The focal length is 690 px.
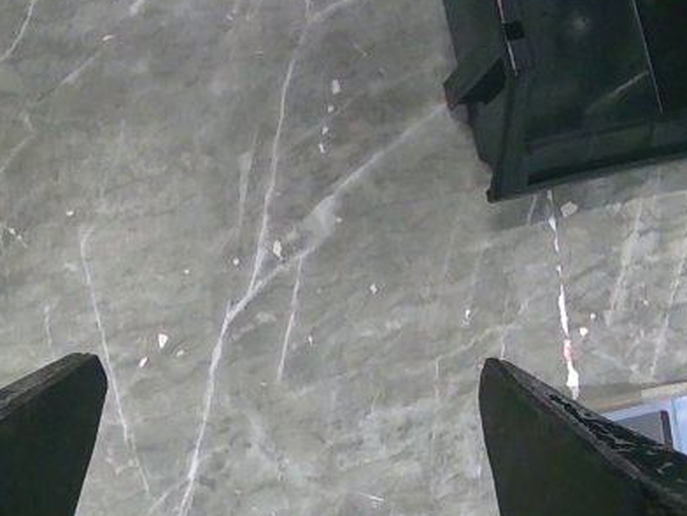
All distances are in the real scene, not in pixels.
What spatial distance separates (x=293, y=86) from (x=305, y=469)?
18.0 cm

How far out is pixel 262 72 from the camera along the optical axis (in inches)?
12.96

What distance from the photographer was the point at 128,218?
31.3 cm

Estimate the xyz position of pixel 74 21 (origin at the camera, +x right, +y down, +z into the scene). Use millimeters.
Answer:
(-126, -110, 319)

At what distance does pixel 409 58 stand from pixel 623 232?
0.14 m

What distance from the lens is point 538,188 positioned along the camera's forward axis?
31.7cm

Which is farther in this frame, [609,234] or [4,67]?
[609,234]

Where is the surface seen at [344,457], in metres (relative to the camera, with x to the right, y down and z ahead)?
(0.000, 0.093, 0.316)

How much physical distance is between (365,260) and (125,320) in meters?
0.11

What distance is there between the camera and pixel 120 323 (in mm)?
308

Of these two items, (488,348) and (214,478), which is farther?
(488,348)

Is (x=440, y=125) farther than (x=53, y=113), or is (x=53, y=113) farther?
(x=440, y=125)

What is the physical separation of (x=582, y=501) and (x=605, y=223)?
0.889 ft

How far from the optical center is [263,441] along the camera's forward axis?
12.26 inches

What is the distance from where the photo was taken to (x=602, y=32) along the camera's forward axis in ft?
1.16

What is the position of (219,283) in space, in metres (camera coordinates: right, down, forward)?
(-0.057, 0.012, 0.316)

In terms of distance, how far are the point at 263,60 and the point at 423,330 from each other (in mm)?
149

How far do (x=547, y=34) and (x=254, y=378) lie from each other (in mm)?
222

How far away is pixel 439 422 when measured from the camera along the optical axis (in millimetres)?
324

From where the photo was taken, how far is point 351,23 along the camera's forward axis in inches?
13.30

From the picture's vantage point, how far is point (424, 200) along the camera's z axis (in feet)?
1.09
